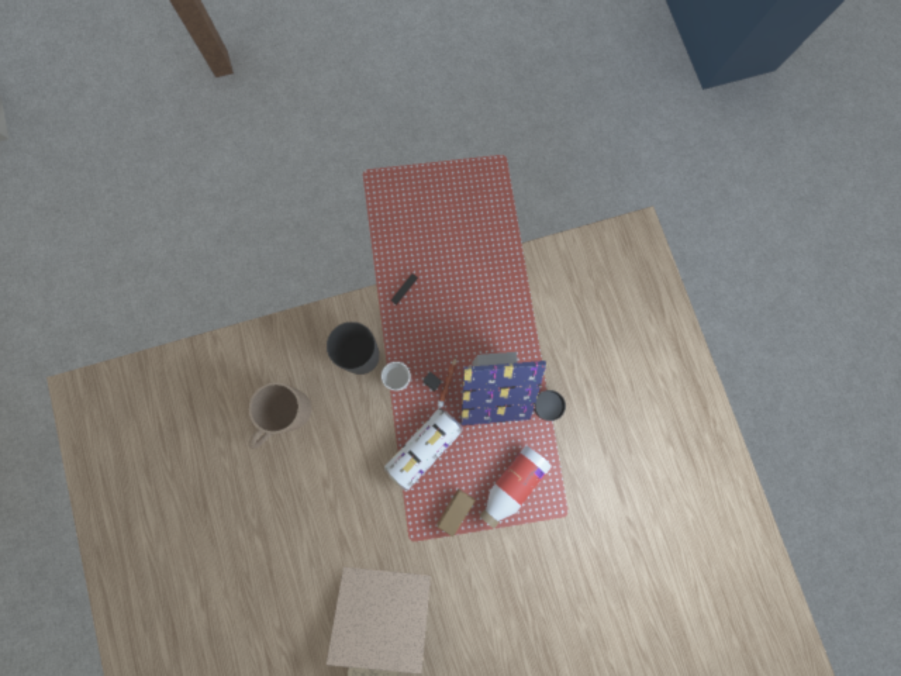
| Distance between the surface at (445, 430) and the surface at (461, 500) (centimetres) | 11.4 |
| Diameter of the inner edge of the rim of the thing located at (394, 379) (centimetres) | 4.3 |
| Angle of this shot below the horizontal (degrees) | 80 |
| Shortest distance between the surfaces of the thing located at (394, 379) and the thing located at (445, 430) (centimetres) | 6.3 |
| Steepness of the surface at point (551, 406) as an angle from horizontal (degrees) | 0 |
